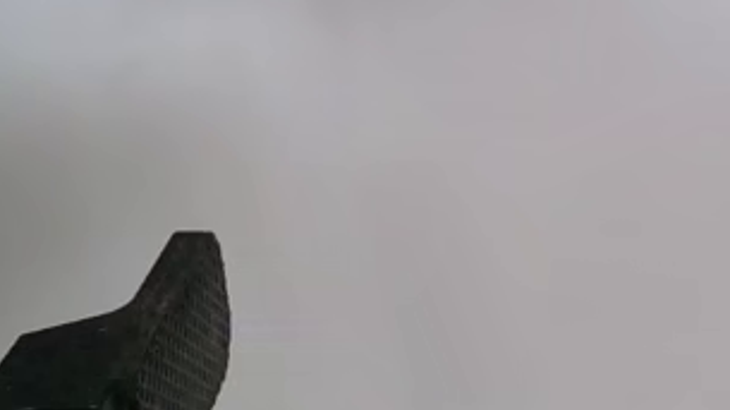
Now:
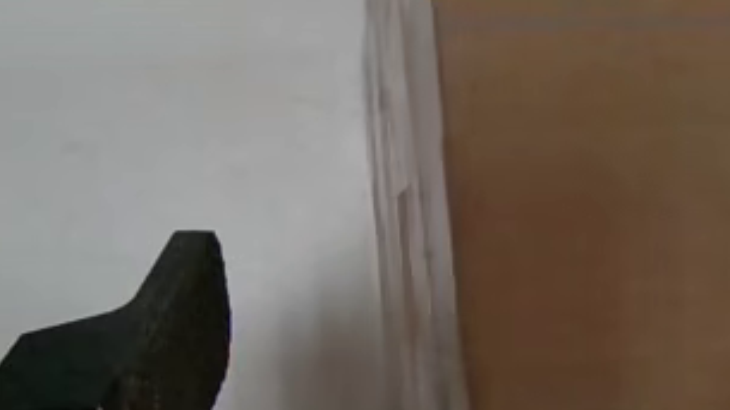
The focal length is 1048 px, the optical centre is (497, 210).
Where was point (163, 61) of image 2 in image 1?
out of view
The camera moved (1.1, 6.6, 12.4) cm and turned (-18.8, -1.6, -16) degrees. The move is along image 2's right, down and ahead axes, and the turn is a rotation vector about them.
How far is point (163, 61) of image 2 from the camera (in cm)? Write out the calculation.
Same point in image 1: out of view, so can't triangulate
Depth by eye: about 36.7 cm
